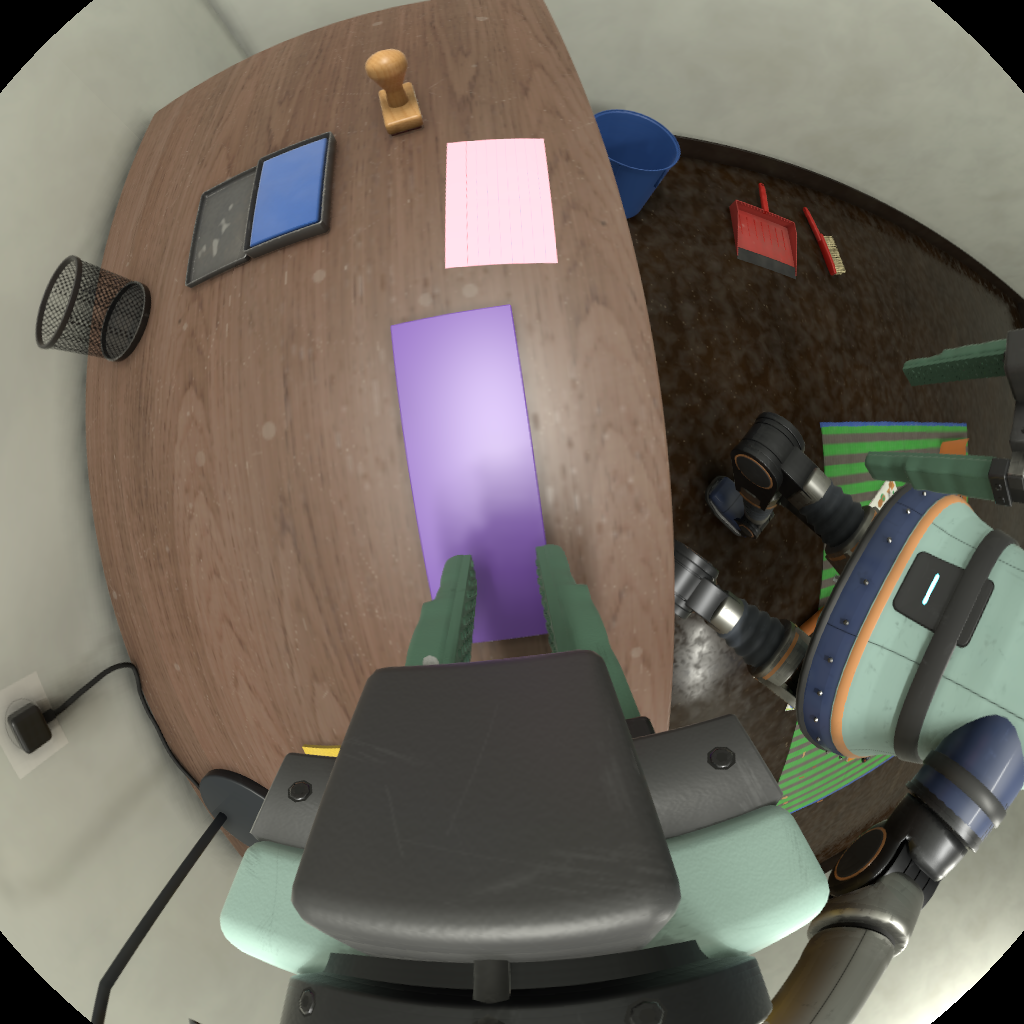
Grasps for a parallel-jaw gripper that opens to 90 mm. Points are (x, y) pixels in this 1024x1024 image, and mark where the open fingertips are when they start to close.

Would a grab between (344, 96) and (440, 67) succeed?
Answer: Yes

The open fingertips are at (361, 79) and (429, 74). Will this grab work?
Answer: Yes

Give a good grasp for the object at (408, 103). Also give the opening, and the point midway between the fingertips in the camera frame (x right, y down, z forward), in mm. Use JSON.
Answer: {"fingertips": [[359, 89], [424, 70]], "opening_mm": 52, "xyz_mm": [-92, -331, 164]}

